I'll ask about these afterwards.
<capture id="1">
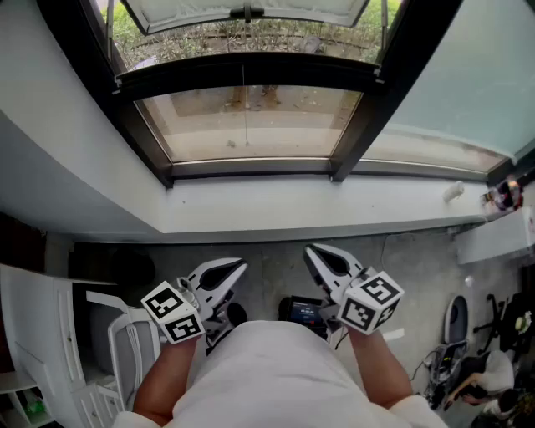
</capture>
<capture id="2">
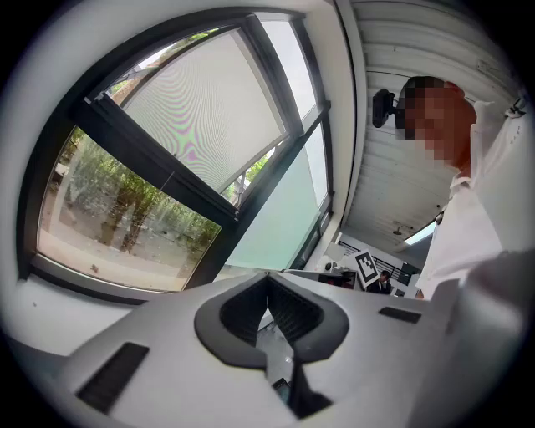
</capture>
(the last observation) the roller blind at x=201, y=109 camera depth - 534 millimetres
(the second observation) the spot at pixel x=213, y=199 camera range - 568 millimetres
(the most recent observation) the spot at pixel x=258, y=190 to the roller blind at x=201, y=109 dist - 570 millimetres
